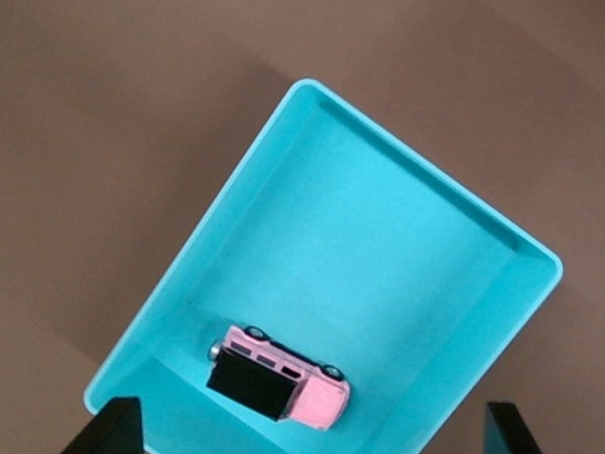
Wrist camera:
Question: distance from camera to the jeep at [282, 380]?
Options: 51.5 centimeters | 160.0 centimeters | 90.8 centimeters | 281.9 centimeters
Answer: 51.5 centimeters

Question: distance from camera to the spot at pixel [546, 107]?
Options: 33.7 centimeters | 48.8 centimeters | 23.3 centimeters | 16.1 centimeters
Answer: 48.8 centimeters

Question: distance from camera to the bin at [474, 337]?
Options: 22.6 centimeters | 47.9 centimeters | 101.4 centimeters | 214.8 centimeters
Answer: 47.9 centimeters

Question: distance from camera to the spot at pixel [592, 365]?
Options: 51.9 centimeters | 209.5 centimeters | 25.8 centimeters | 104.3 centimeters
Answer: 51.9 centimeters

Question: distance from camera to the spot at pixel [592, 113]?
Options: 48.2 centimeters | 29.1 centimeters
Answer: 48.2 centimeters

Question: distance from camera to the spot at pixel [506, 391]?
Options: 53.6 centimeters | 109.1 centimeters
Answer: 53.6 centimeters

